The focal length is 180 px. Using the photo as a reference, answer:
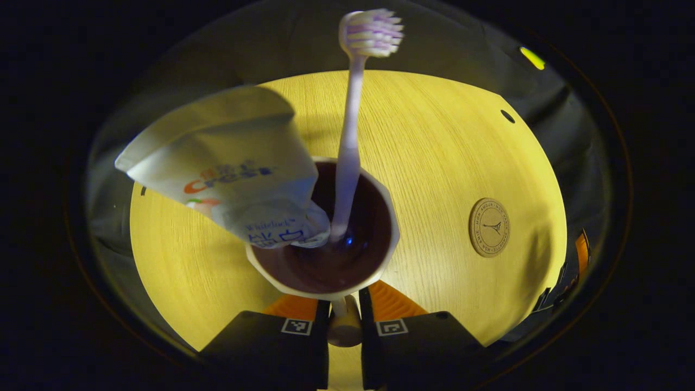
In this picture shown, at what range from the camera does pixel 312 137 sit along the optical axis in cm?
18.0

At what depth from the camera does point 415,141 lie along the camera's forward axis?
19.1cm

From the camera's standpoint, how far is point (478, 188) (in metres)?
0.180

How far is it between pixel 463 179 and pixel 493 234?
9.3 cm

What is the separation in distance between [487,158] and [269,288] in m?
0.341

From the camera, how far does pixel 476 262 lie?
6.00 inches

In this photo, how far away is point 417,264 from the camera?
0.154 m

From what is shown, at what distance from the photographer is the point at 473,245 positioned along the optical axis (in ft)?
0.520

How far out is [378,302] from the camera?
0.281 ft

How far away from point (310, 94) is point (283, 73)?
9.7 centimetres

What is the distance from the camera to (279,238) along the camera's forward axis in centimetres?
6.0

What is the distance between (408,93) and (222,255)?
1.175ft

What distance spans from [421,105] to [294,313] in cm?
31.2

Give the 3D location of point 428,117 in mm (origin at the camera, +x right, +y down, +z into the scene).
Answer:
(119, -136, 209)

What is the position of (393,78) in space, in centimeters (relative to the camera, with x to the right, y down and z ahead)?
(8.4, -24.8, 23.7)

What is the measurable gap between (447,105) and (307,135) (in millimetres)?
248

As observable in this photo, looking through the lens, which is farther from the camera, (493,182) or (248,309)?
(493,182)

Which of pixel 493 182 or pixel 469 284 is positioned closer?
pixel 469 284

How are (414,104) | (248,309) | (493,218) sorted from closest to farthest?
(248,309)
(493,218)
(414,104)

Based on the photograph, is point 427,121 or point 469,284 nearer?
point 469,284

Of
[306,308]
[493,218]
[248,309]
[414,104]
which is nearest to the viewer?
[306,308]

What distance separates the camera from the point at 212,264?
0.131m

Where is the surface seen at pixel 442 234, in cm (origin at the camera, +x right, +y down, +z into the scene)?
(10.1, 4.4, 16.1)
